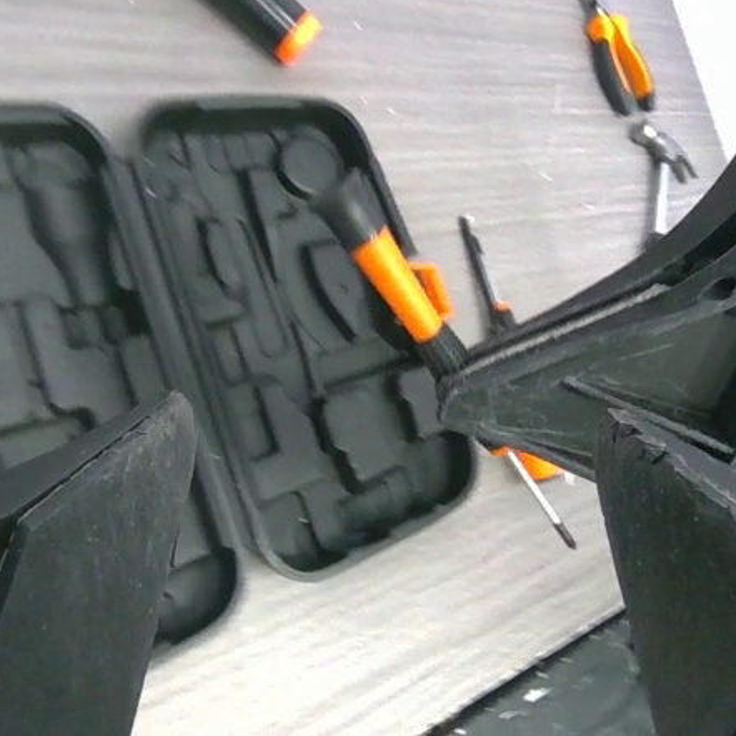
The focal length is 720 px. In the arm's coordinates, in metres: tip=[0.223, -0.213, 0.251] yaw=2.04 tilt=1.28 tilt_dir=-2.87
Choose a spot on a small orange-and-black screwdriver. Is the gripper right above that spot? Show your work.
Small orange-and-black screwdriver: pixel (393, 280)
Spot straight below the gripper: (119, 523)
Gap right in the image: about 0.014 m
Gap up in the image: about 0.046 m
Image right, in the arm's axes = (cos(yaw), sin(yaw)) = (cos(2.04), sin(2.04)) = (-0.452, 0.892)
Image up, in the arm's axes = (-sin(yaw), cos(yaw)) = (-0.892, -0.452)
Move = gap right * image right + gap up * image up = 0.014 * (-0.452, 0.892) + 0.046 * (-0.892, -0.452) = (-0.047, -0.008) m
Goal = tip + move = (0.223, -0.213) + (-0.047, -0.008) = (0.176, -0.221) m
Length of the move = sqrt((-0.047)^2 + (-0.008)^2) = 0.048 m
Lined up (within 0.02 m)? 0.048 >= 0.02, so no
